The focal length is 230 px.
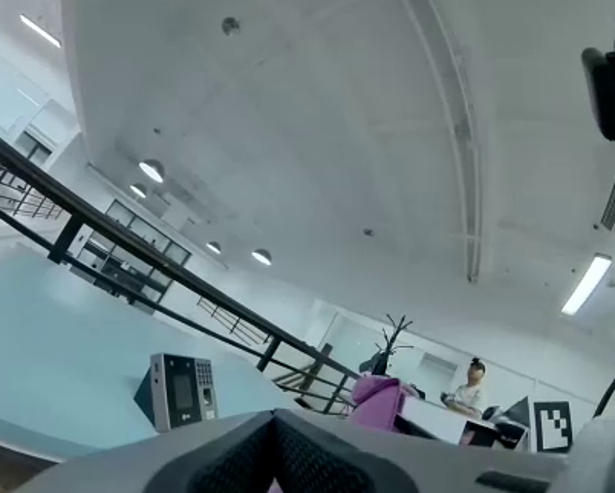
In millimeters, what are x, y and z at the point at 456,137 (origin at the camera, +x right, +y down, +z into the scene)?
(1558, -1182, 2211)

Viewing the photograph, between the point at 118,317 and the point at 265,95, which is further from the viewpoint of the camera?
the point at 265,95

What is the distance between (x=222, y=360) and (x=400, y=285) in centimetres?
427.4

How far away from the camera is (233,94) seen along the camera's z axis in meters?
3.080

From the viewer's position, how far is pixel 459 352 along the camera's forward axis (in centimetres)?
352.3

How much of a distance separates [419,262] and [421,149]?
252.2 centimetres

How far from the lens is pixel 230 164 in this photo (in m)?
4.455

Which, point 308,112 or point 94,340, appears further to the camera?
point 308,112

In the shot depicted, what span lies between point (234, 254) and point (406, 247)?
4.713 m

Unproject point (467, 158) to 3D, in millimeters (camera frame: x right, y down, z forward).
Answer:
(1755, -1015, 2329)

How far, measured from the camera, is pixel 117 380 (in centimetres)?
30.0

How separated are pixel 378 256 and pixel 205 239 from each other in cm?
494.1

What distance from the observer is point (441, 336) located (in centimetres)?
366.2

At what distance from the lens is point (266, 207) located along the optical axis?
519.8cm

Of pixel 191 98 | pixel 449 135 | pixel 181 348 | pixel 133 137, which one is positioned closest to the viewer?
pixel 181 348

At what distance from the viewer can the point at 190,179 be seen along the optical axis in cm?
528.5

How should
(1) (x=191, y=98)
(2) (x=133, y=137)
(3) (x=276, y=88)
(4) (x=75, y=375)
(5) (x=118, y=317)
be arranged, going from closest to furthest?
(4) (x=75, y=375)
(5) (x=118, y=317)
(3) (x=276, y=88)
(1) (x=191, y=98)
(2) (x=133, y=137)

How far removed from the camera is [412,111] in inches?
95.52

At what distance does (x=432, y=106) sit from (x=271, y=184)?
10.055 ft

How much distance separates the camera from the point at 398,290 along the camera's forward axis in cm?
450.9

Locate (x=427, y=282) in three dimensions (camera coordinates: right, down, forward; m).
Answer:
(2.364, 0.637, 4.308)

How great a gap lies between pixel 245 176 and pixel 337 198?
1911 millimetres
